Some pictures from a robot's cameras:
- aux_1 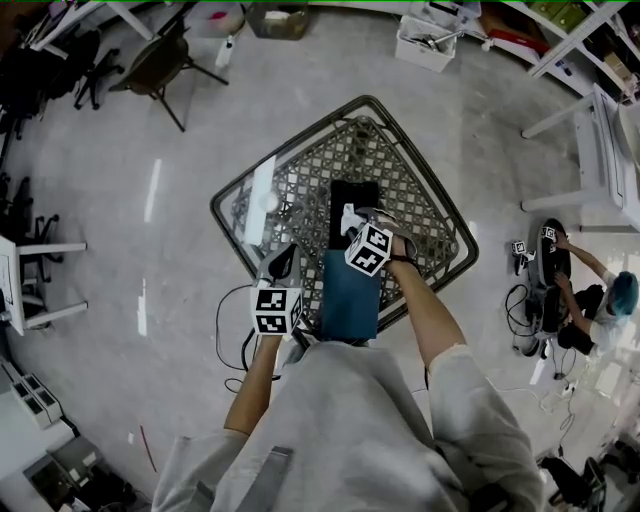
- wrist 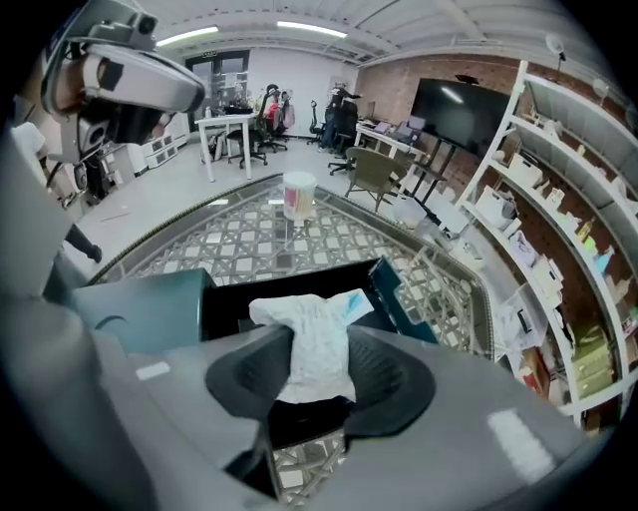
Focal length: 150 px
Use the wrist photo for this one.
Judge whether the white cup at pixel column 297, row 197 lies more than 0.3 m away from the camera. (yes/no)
no
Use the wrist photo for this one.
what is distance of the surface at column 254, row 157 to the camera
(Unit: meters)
about 2.1 m
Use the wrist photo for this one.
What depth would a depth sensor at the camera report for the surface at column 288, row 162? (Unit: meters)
about 2.3 m
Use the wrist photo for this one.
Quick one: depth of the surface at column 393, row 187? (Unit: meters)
about 1.2 m
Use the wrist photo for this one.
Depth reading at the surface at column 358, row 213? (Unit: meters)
about 0.3 m
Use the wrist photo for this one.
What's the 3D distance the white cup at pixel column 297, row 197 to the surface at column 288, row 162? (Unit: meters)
about 2.6 m
